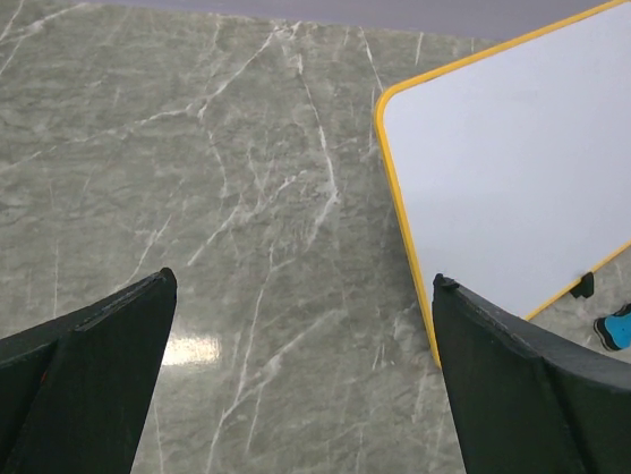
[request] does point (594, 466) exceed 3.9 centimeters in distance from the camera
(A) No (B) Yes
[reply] (B)
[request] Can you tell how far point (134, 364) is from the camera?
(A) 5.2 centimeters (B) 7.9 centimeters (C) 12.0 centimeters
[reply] (C)
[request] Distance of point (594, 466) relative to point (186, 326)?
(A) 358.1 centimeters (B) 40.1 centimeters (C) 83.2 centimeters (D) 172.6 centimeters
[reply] (B)
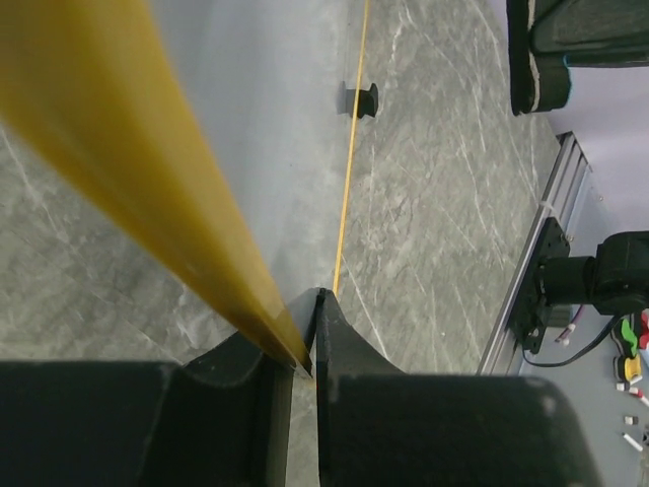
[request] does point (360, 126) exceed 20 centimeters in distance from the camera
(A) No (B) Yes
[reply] (B)
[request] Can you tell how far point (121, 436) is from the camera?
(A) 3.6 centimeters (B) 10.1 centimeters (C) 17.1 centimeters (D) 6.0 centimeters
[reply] (A)
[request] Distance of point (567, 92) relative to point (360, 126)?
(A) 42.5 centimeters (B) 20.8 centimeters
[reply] (B)
